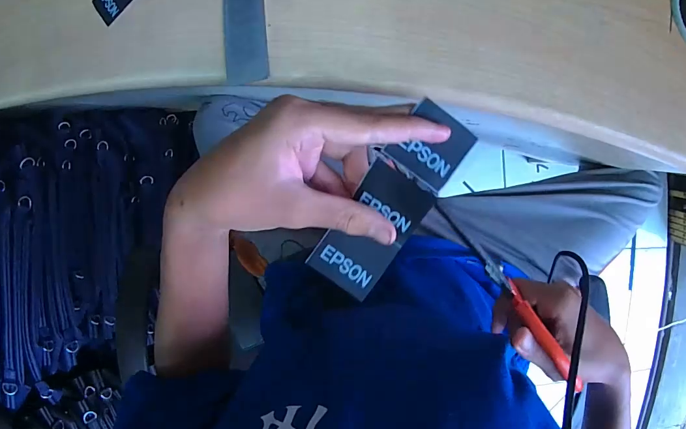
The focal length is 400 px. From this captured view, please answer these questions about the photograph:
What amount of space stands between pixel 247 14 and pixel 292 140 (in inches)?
4.37

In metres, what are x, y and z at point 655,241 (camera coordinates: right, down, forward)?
(0.883, 0.038, 0.882)

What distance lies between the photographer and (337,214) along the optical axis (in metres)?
0.216

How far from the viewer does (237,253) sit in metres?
0.557

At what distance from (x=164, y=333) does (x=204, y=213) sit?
0.126 m

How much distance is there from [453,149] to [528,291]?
0.436ft

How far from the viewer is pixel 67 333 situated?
520mm

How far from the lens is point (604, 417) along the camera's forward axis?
259 millimetres

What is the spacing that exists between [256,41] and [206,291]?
17.3cm

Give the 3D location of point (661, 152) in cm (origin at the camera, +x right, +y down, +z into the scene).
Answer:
(21.4, -5.2, 20.7)

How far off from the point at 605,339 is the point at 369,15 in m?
0.279

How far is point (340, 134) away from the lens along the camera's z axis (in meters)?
0.199

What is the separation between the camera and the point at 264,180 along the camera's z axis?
20.5 cm

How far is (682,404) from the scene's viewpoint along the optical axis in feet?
3.006

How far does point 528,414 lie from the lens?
22.0 cm

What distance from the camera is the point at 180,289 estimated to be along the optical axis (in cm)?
25.0

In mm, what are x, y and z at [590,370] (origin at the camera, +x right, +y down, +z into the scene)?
(179, 106, 233)
